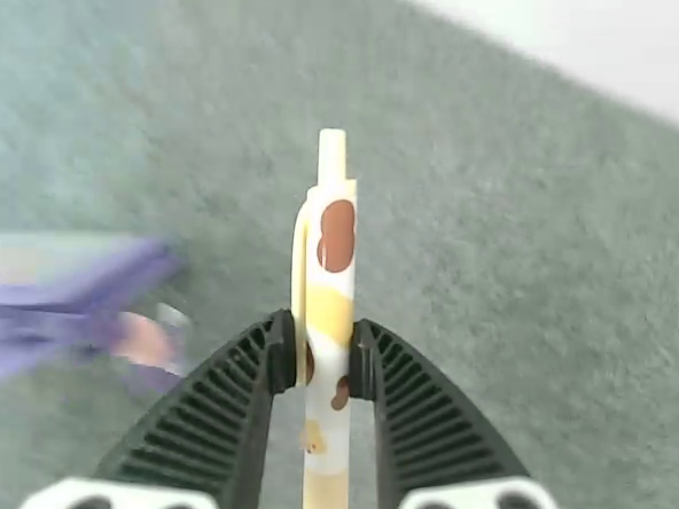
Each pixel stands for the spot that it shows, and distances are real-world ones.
How much distance lies between pixel (161, 68) and pixel (1, 216), point to point? Roughly is fine.
=> 15cm.
Say how far pixel (123, 374) is from pixel (606, 115). Roughly is fine.
=> 40cm.
Is pixel (123, 374) nearer the camera than pixel (606, 115), or is it the reverse?
=> Pixel (123, 374).
What's the range from the camera to pixel (515, 99)? Roughly is fine.
=> 40cm.
Camera-to-pixel (1, 216) range? Roughly is fine.
=> 34cm.
Tell me the distance from the camera to pixel (234, 167). Roughly is fine.
=> 36cm.
Tell me how far into the scene pixel (427, 281) sits, measured from the camera. Roughly is fine.
=> 35cm.
